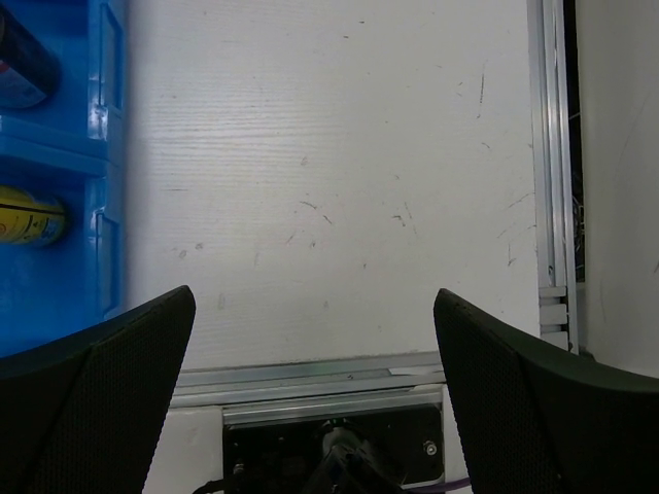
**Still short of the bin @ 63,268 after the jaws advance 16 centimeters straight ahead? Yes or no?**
No

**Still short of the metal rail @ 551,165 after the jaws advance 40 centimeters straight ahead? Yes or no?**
No

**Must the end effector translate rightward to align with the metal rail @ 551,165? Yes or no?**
Yes

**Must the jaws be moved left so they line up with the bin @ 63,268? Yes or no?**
Yes

